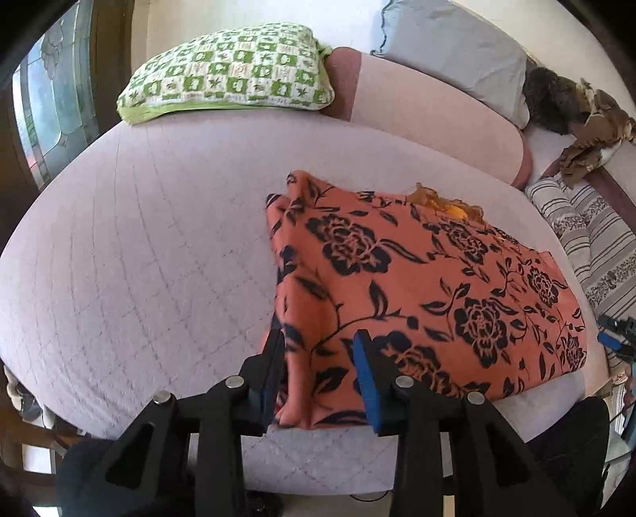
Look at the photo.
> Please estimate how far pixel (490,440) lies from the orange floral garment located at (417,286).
16.4 cm
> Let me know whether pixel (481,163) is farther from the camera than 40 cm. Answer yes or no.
yes
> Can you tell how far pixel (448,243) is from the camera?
26.0 cm
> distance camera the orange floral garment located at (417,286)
20.3 cm
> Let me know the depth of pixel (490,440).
4.8 cm
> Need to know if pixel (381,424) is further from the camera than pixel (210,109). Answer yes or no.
no
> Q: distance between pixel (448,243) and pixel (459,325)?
11.5 cm
